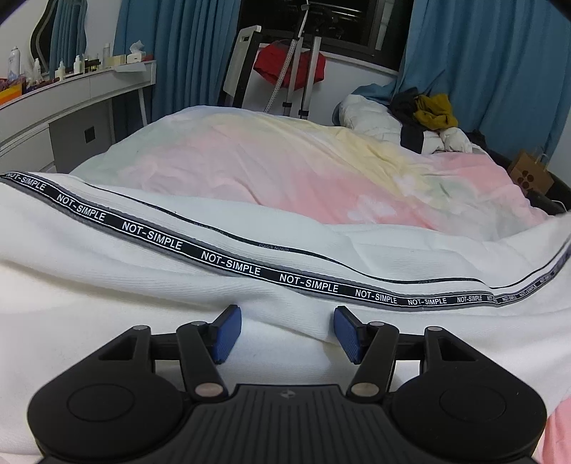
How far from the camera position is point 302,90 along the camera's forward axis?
4.537 feet

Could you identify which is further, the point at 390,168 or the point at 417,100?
the point at 417,100

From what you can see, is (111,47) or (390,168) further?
(111,47)

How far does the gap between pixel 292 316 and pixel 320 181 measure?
0.841 feet

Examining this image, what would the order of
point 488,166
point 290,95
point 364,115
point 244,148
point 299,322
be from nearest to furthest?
1. point 299,322
2. point 244,148
3. point 488,166
4. point 364,115
5. point 290,95

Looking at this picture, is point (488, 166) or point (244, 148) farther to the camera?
point (488, 166)

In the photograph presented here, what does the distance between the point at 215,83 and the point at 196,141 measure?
57.29 inches

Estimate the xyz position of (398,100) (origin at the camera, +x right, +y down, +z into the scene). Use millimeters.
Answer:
(578, -746, 1146)

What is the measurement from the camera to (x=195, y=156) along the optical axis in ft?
1.158

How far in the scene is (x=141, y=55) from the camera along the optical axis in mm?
1282

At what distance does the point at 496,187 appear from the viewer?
466 millimetres

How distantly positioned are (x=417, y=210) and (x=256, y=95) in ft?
5.065

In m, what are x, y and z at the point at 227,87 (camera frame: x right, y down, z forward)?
(-0.314, -0.862, 1.262)

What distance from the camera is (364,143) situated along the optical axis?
0.523 meters

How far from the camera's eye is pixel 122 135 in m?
1.721

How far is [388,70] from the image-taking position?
1.310 metres

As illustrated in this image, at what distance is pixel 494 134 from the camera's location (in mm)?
1268

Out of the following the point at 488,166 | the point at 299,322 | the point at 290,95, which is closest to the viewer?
the point at 299,322

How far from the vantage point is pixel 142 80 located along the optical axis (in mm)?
1284

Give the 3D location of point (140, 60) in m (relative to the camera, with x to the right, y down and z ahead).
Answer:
(-0.984, -1.260, 1.307)

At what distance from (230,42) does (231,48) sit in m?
0.051

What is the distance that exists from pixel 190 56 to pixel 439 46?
5.145 ft

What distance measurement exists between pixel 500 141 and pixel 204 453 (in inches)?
81.33
